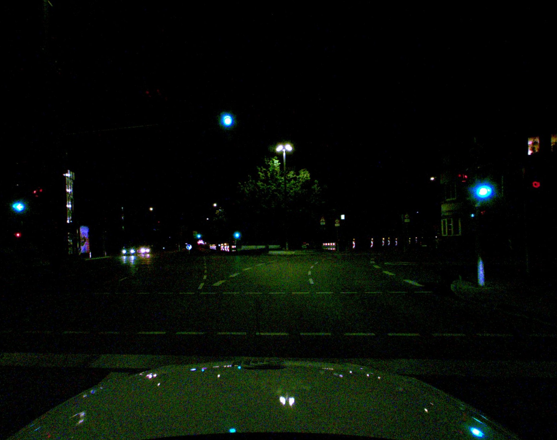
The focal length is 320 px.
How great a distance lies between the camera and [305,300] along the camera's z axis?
26.6 ft

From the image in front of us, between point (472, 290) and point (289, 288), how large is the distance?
16.7 feet

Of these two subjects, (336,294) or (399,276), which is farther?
(399,276)

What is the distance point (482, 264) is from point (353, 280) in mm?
8575

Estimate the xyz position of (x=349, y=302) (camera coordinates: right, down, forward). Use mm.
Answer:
(1708, 1989, 7797)

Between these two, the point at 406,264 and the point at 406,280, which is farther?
the point at 406,264

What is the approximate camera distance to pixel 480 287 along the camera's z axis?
30.9 ft

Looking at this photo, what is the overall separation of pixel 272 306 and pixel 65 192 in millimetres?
73410

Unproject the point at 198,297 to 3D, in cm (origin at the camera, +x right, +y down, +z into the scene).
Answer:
(-225, 215, 874)

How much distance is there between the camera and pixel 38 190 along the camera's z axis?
2235 inches

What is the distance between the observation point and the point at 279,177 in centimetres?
4125

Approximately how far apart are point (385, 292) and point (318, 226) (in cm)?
3429

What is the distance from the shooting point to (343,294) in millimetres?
8982

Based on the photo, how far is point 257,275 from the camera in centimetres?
1418

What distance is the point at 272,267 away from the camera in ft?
59.0

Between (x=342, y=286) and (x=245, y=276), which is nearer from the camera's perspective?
(x=342, y=286)

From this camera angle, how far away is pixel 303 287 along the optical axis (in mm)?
10360

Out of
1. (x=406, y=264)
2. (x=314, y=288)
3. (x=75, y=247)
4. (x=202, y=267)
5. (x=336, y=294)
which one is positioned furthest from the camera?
(x=75, y=247)

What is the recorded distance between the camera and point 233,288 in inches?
410

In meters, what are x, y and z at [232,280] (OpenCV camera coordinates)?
(-1.87, 2.38, 12.61)

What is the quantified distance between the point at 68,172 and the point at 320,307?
996 centimetres

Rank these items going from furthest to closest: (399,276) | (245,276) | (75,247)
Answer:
(75,247) > (245,276) > (399,276)

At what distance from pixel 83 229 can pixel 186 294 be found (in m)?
36.8
